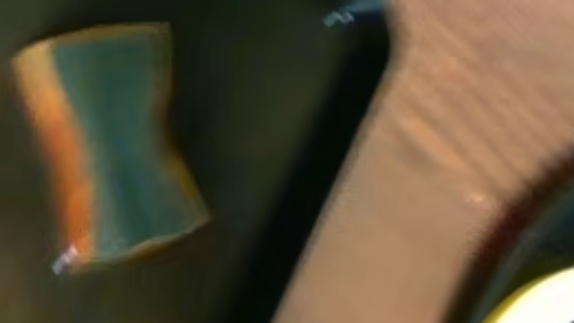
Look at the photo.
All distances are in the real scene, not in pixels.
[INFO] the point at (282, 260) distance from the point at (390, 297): 8.0 cm.
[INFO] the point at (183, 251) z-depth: 32.9 cm.
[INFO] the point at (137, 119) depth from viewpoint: 29.0 cm.
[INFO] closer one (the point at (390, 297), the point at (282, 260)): The point at (282, 260).
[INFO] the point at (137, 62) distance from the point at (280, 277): 11.3 cm.
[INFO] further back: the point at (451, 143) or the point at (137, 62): The point at (451, 143).
